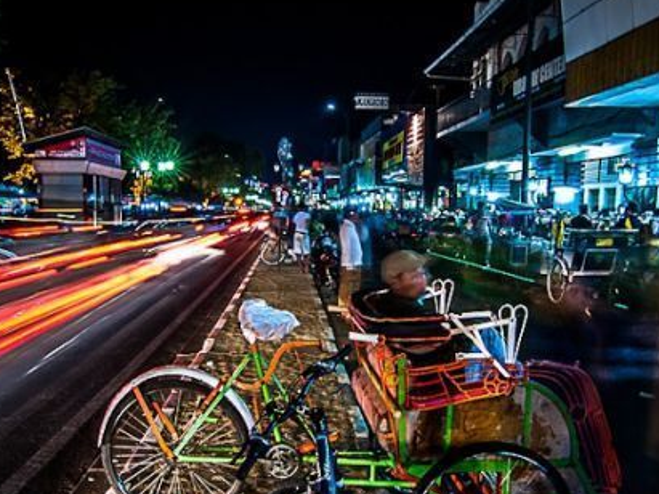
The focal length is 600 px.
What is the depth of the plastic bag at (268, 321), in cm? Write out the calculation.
Endpoints: (238, 322), (300, 322)
Physical size ≈ 38.1 cm
Size in pixels = 300 - 238 = 62 px
Distance = focal length · physical size / size in pixels = 600 · 38.1 / 62 = 368.7 cm
